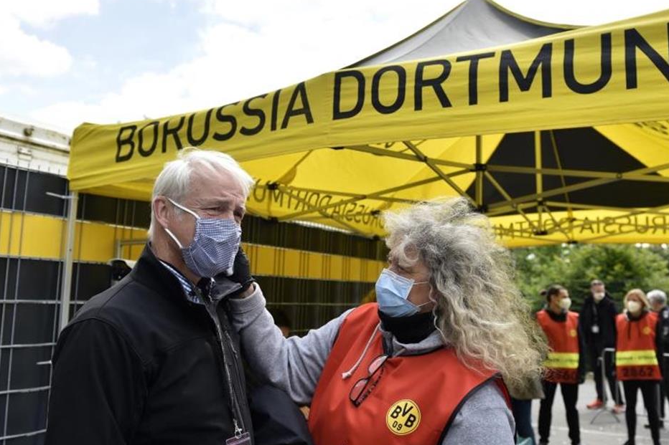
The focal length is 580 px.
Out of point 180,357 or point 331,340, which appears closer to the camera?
point 180,357

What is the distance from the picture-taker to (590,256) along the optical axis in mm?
23237

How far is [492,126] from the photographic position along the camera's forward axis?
2479 mm

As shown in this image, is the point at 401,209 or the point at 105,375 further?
the point at 401,209

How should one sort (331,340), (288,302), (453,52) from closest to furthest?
1. (331,340)
2. (453,52)
3. (288,302)

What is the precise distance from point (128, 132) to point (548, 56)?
7.94 ft

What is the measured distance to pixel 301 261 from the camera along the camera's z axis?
6415mm

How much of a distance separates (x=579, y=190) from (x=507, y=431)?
6.02 m

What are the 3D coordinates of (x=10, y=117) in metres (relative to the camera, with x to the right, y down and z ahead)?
(-2.01, -0.65, 3.57)

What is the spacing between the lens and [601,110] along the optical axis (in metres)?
2.30

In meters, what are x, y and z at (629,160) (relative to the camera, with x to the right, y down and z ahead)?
(2.90, -0.61, 5.73)

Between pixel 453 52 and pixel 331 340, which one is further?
pixel 453 52

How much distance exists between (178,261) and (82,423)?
551mm

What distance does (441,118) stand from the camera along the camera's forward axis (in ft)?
8.40

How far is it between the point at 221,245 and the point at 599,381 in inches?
380

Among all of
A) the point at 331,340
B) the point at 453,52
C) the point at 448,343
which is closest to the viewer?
the point at 448,343

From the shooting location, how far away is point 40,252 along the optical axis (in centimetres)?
377

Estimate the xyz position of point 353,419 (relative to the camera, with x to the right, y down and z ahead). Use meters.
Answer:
(0.06, 0.59, 1.71)

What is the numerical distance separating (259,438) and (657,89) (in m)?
1.92

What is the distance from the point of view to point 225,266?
5.77ft

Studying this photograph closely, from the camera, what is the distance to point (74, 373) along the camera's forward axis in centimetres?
137

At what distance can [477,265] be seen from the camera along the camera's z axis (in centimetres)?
181

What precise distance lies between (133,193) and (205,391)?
10.0 ft
